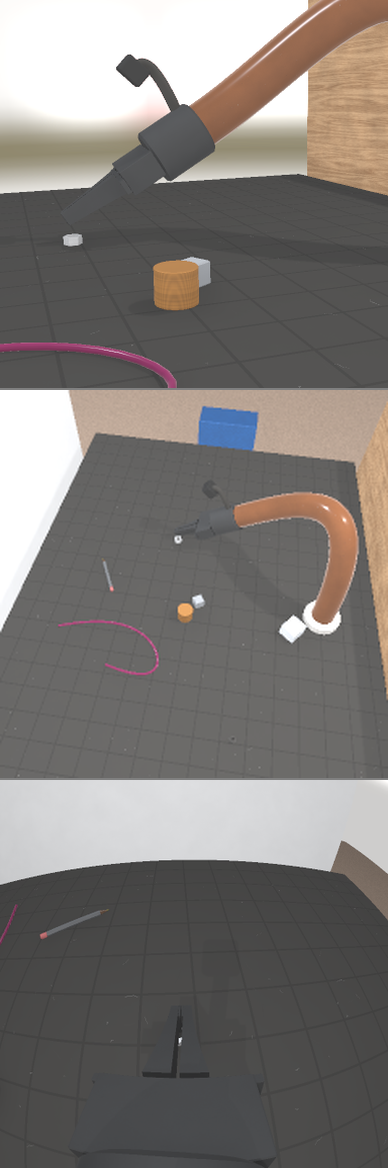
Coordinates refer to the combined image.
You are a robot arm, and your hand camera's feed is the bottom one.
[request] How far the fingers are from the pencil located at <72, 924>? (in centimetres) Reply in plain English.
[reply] Looks like 22.2 centimeters.
